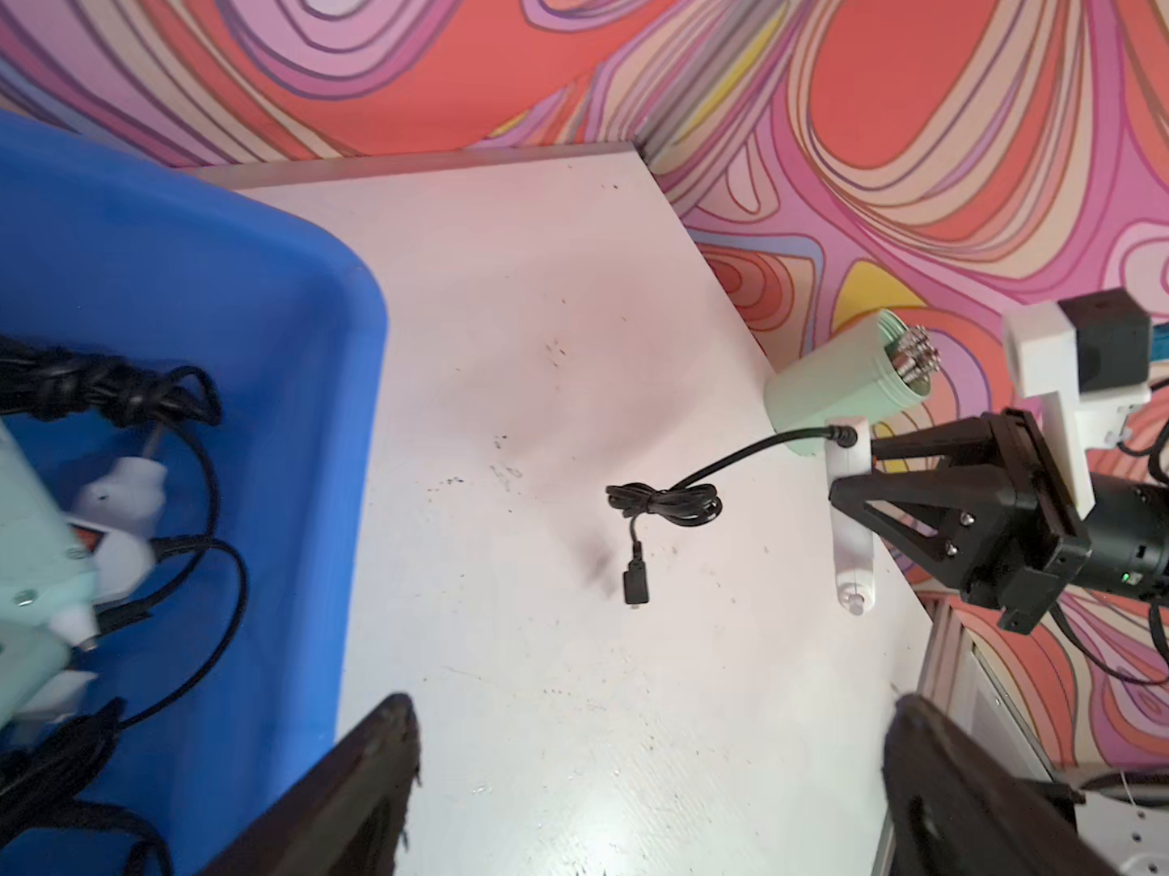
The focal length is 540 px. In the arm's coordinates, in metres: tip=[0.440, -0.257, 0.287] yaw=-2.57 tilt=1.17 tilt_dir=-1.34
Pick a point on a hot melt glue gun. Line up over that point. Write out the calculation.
Hot melt glue gun: at (855, 545)
Going straight down, the gripper lands at: (324, 777)
Offset right in the picture ≈ 0.208 m
Offset up in the picture ≈ 0.103 m
Picture right, in the arm's axes = (cos(yaw), sin(yaw)) = (cos(-2.57), sin(-2.57)) = (-0.841, -0.541)
Picture up, in the arm's axes = (-sin(yaw), cos(yaw)) = (0.541, -0.841)
Move = offset right · picture right + offset up · picture up = 0.208 · (-0.841, -0.541) + 0.103 · (0.541, -0.841) = (-0.119, -0.199) m
Target = tip + move = (0.440, -0.257) + (-0.119, -0.199) = (0.321, -0.456) m
Distance to move = √((-0.119)² + (-0.199)²) = 0.232 m
Lined up before the move (within 0.02 m)? 0.232 ≥ 0.02, so no
